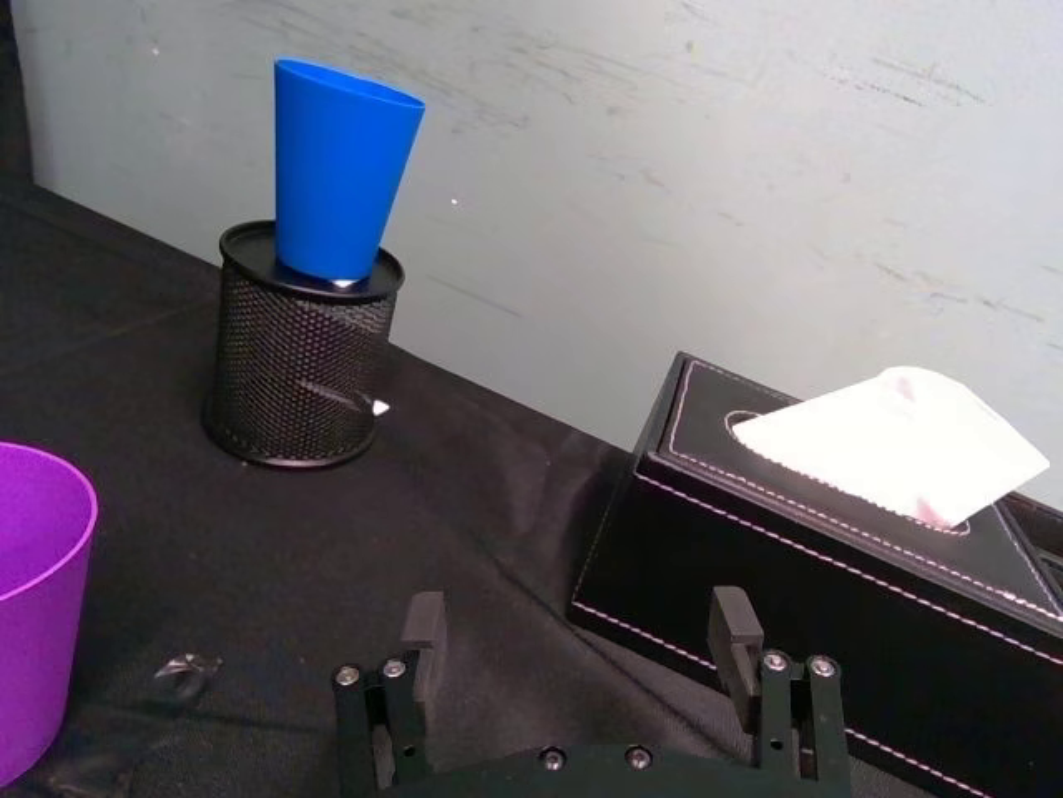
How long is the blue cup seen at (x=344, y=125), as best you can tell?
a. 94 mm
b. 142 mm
a.
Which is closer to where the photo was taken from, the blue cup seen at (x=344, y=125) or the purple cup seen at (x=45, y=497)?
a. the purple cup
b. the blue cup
a.
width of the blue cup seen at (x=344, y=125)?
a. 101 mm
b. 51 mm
b.
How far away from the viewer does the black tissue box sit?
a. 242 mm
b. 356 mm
a.
